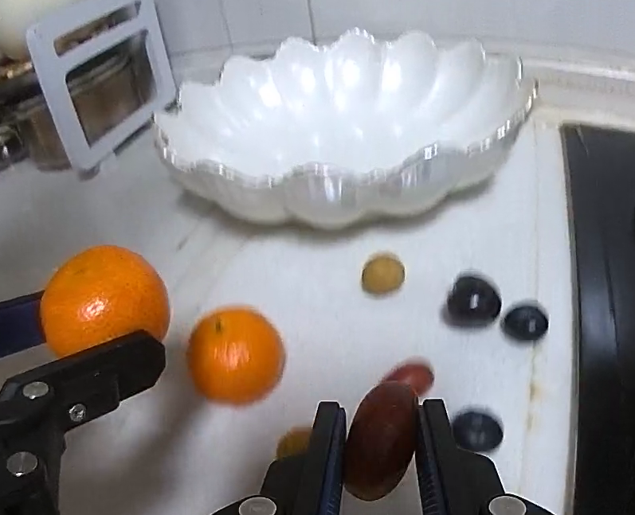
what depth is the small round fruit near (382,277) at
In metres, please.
Looks like 0.259 m.
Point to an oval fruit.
(382,438)
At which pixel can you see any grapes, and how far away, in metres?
(475,301), 0.227 m
